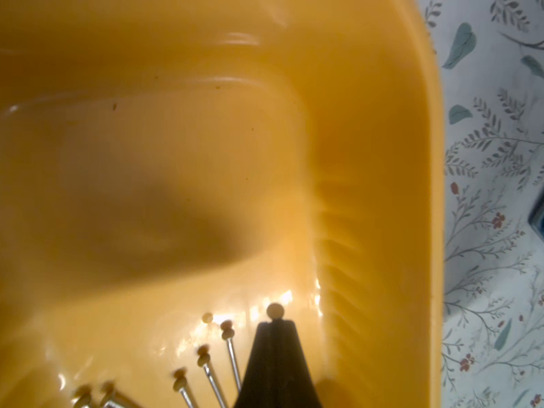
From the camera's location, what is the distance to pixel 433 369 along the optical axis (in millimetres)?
85

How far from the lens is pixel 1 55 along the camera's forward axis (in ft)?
0.25

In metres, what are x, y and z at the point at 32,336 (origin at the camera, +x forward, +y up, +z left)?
(0.095, -0.052, 0.100)

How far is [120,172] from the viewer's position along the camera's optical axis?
9.7cm

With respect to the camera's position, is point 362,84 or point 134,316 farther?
point 134,316

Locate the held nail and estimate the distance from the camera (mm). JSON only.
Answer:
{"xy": [275, 310], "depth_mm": 132}

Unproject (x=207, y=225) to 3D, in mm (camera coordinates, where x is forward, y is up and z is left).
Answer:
(112, -10, 31)

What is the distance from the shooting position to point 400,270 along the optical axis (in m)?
0.09

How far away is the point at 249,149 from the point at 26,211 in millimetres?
92

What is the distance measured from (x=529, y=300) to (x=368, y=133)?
11.19 inches

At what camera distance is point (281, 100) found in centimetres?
11.1

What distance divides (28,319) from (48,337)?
11 mm

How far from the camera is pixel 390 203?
8.4 cm

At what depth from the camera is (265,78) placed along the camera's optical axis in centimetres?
10.6

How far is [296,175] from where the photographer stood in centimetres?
12.1

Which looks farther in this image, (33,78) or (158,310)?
(158,310)

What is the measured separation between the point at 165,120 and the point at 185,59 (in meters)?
0.03

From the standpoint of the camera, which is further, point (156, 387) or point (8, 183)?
point (156, 387)
